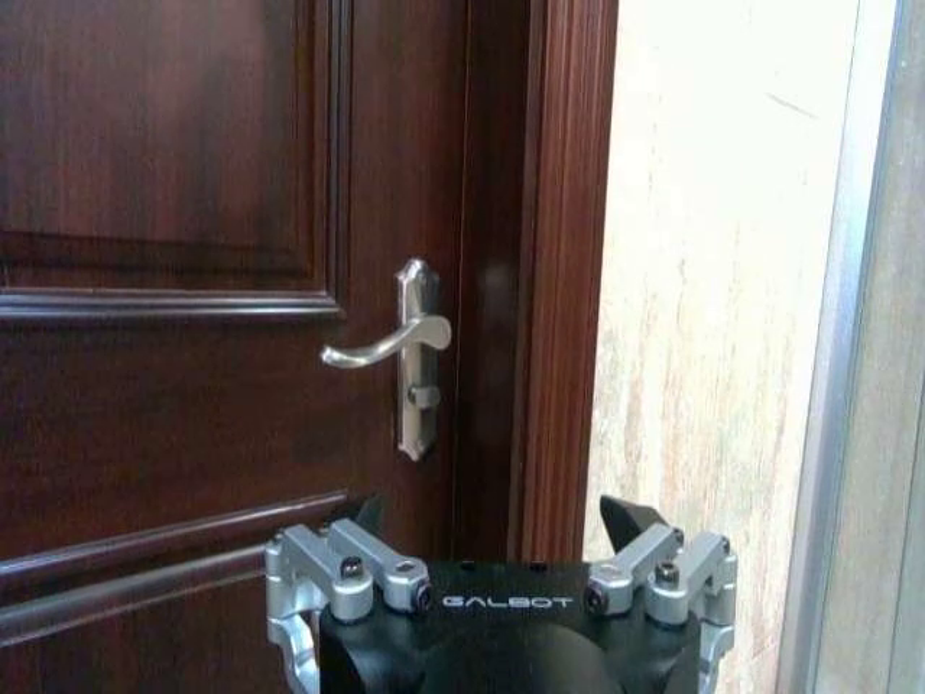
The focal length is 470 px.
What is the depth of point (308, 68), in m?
0.387
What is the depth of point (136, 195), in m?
0.337
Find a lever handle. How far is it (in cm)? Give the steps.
Pixel: (431, 331)
Opposite edges: (321, 356), (450, 328)
Size in the image = √((450 − 321)² + (356 − 328)²) = 132 px
Real size ≈ 11.4 cm
Depth = focal length × real size / size in the image = 470 × 11.4 / 132 = 40.6 cm
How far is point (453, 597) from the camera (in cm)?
12.5
